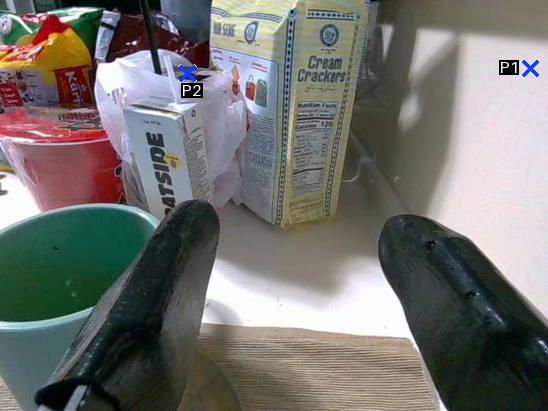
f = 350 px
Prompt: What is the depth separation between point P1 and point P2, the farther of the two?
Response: roughly 128 millimeters

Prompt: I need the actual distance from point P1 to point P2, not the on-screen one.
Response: roughly 237 millimeters

